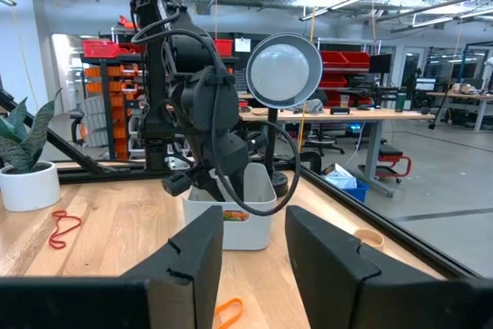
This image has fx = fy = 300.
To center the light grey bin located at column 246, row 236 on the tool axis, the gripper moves 2.0 cm to the right and 18.7 cm down.
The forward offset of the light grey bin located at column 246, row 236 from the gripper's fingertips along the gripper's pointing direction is 26.7 cm.
